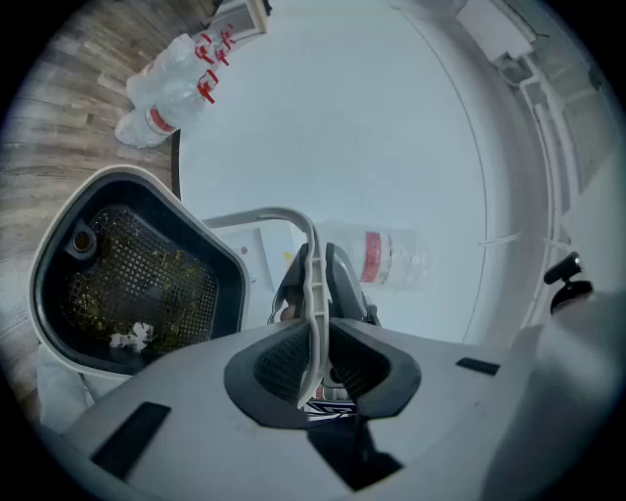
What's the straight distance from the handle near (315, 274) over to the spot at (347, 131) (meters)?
0.812
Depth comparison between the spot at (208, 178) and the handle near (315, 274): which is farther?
spot at (208, 178)
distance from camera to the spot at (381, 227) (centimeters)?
68.7
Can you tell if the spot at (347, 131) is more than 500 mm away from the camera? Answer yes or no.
Yes
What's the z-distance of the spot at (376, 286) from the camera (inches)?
21.5
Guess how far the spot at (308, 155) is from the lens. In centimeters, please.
64.4
